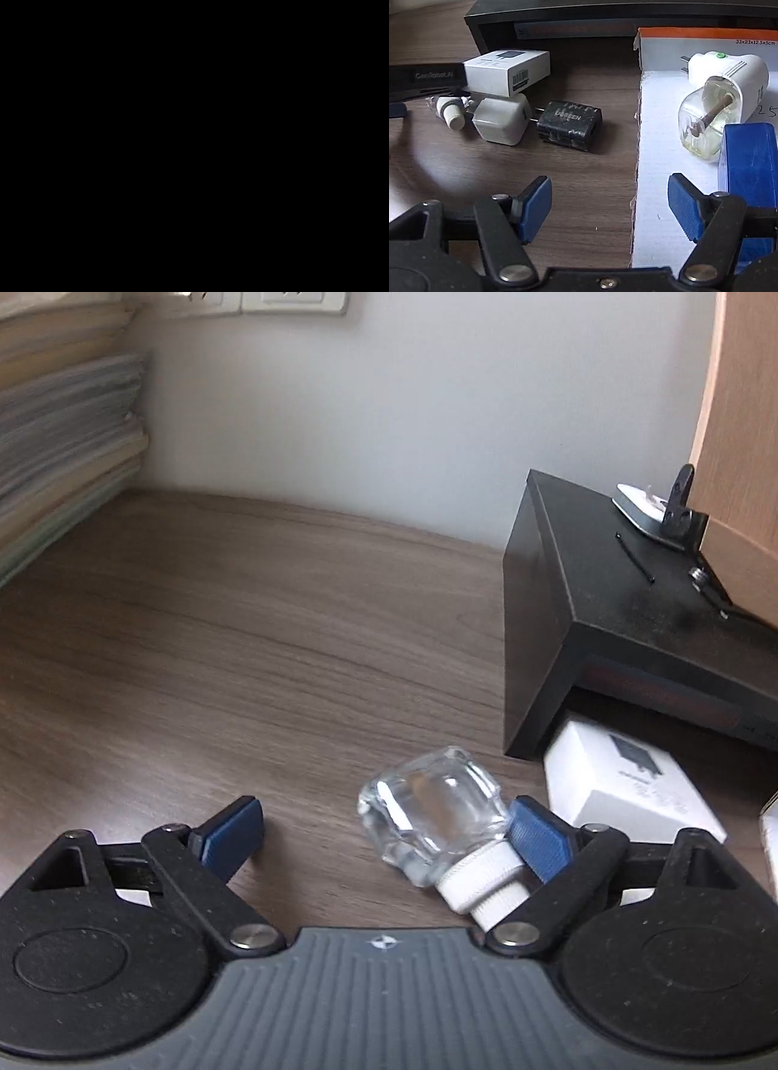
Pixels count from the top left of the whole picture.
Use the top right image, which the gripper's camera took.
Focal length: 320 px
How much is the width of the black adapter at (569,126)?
Roughly 4.7 cm.
